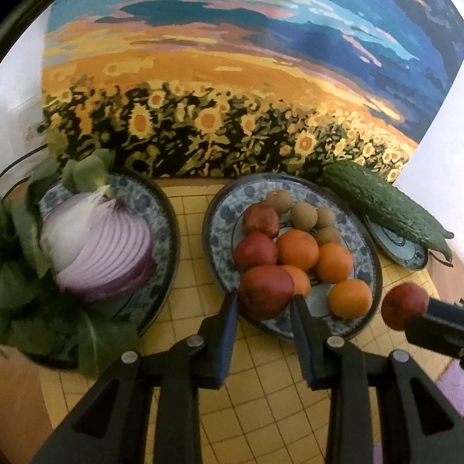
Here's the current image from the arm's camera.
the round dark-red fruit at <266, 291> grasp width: 3.0 cm
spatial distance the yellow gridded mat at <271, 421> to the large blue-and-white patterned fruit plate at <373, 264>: 17.5 cm
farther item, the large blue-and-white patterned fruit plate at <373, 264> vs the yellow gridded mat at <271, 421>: the large blue-and-white patterned fruit plate
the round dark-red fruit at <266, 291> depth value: 11.0 cm
